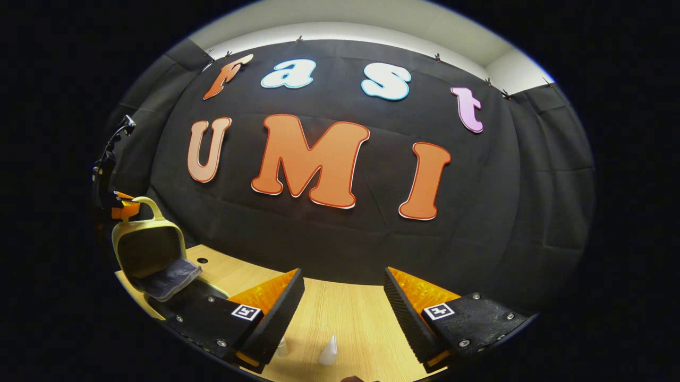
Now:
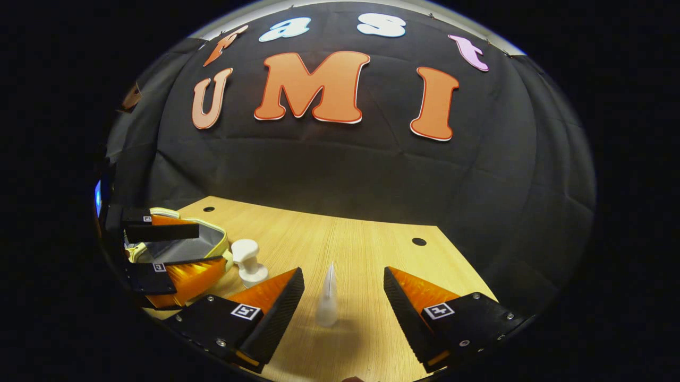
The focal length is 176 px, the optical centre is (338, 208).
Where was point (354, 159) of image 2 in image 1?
[344, 238]
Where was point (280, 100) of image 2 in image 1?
[278, 174]
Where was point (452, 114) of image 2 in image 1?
[439, 193]
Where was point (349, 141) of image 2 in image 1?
[341, 222]
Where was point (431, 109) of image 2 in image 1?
[420, 191]
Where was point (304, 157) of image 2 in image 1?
[296, 232]
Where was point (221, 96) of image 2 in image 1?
[219, 151]
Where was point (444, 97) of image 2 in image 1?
[435, 176]
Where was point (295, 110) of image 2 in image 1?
[292, 189]
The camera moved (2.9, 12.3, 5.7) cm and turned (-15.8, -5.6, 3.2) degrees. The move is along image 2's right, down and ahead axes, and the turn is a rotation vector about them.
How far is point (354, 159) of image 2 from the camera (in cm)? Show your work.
Match in image 1: (344, 238)
Lens distortion: too large to triangulate
Depth ≈ 53.4 cm
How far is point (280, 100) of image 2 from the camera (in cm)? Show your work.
Match in image 1: (278, 174)
Lens distortion: too large to triangulate
Depth ≈ 43.6 cm
